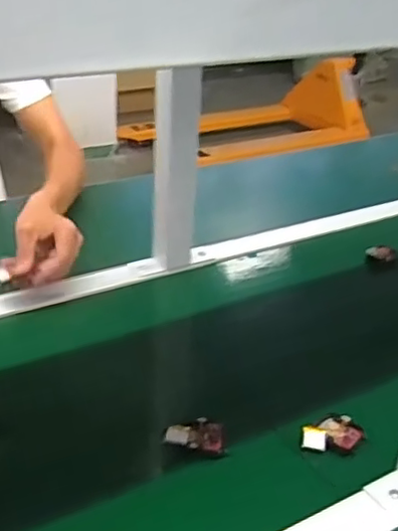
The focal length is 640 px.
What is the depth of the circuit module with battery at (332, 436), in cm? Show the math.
Edges: (301, 431), (365, 435)
True size ≈ 5.9 cm
Size in the image = √((365 − 301)² + (435 − 431)²) = 64 px
Depth = focal length × true size / size in the image = 640 × 5.9 / 64 = 59.0 cm
